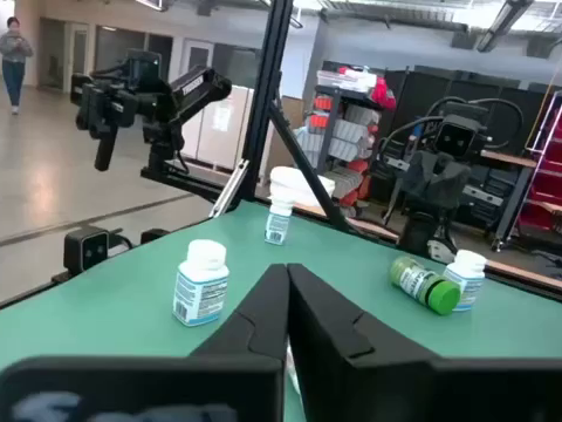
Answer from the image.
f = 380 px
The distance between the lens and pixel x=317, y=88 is 105.1 inches.
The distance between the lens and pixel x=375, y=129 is 123.2 inches.
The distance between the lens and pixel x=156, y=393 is 1.3 inches.
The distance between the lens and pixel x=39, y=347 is 12.1 inches.
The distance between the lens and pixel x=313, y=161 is 108.9 inches.
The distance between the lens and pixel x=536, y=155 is 140.0 inches.
